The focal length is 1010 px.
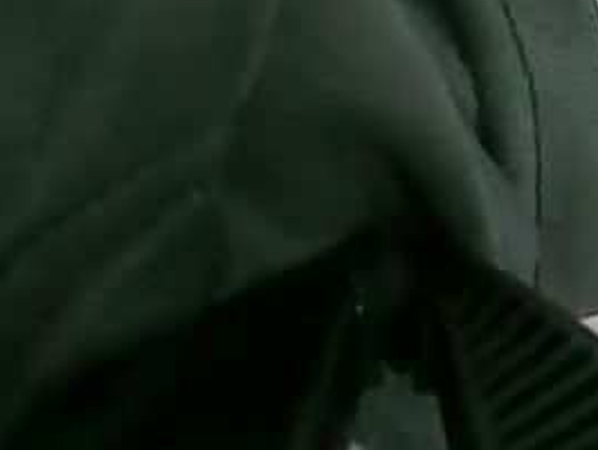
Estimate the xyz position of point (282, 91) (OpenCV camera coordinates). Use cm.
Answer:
(-0.2, -1.7, 13.3)

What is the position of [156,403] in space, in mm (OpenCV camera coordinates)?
(-13, 17, 102)

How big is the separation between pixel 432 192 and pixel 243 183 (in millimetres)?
25

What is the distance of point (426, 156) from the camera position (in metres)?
0.132

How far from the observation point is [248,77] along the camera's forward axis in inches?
5.27

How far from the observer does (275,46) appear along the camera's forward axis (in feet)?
0.434

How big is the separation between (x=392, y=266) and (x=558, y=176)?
0.028 metres

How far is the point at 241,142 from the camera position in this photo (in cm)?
13.7

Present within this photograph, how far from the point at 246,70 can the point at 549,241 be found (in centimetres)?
4.9

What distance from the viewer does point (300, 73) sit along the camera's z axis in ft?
0.433

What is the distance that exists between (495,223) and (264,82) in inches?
1.44

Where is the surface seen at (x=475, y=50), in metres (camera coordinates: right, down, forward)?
(0.023, -0.023, 0.131)

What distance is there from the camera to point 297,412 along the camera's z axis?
100 millimetres

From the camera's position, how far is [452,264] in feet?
0.414

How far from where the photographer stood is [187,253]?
13.9 centimetres

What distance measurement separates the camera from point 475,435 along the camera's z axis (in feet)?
0.316
